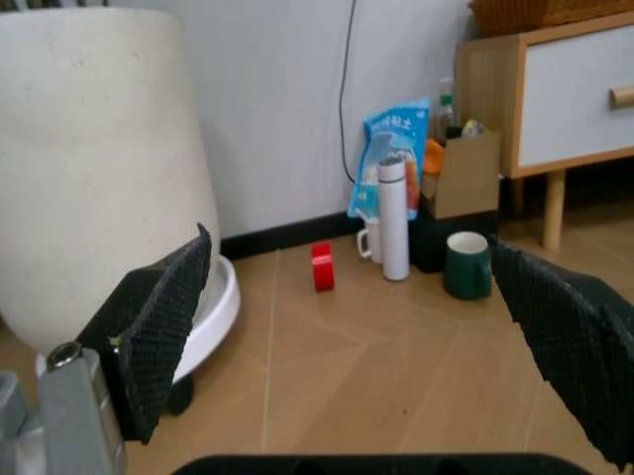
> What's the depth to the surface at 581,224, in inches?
33.3 inches
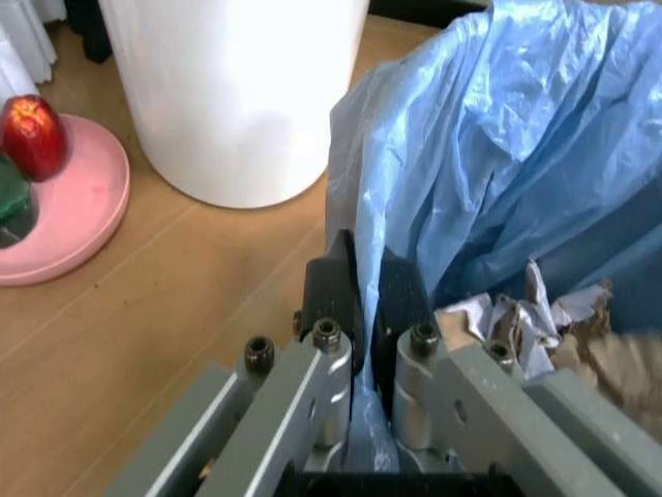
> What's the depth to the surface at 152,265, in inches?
17.0 inches
